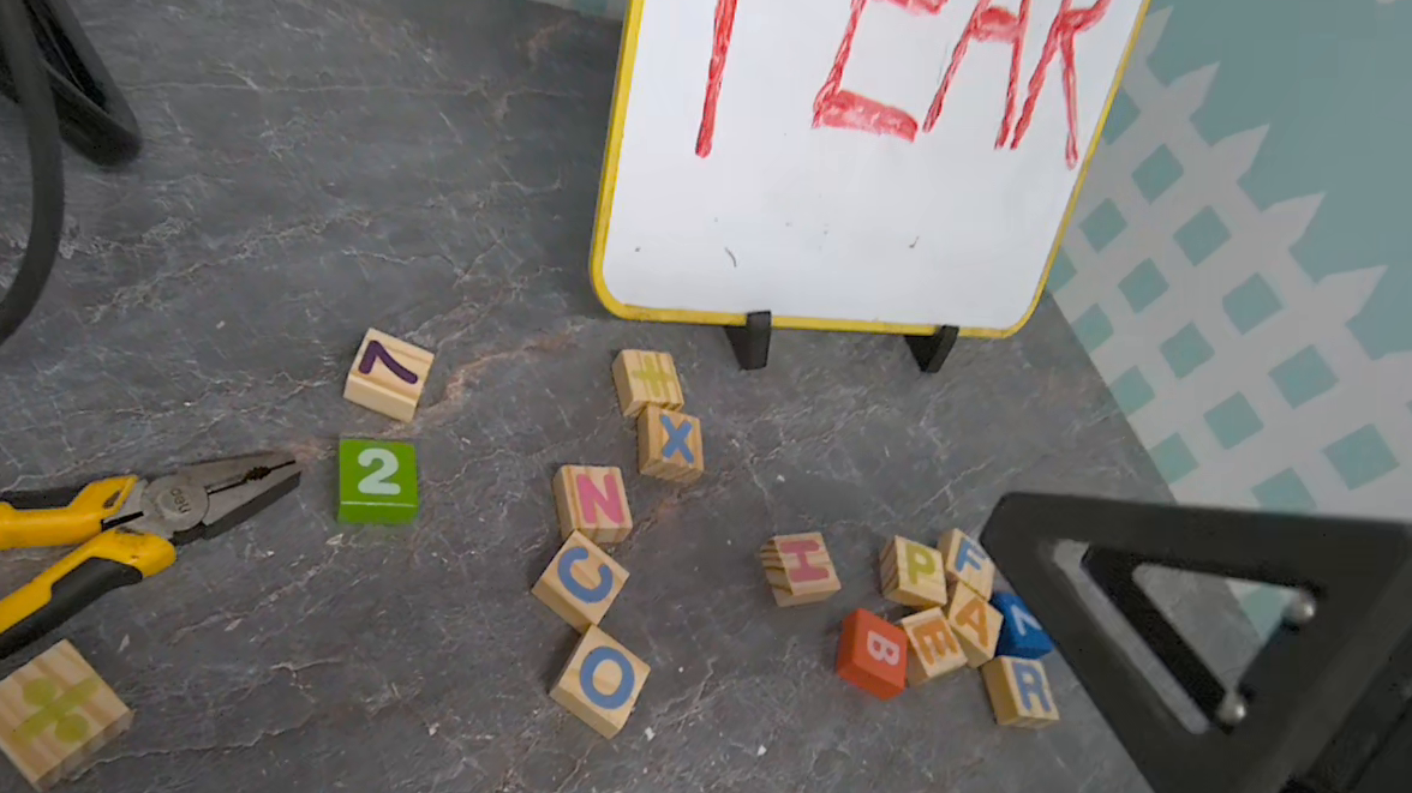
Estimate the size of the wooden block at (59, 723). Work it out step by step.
Physical span ≈ 3.3 cm
Edges: (16, 672), (91, 761)
Apparent span = √((91 − 16)² + (761 − 672)²) = 116 px
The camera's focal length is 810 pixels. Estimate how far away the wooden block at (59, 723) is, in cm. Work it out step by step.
Depth = focal length × physical span / apparent span = 810 × 3.3 / 116 = 23.0 cm
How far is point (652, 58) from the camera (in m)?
0.347
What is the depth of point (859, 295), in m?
0.465
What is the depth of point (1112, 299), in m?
0.676
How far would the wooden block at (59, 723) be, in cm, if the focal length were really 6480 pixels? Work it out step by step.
Depth = focal length × physical span / apparent span = 6480 × 3.3 / 116 = 184.3 cm
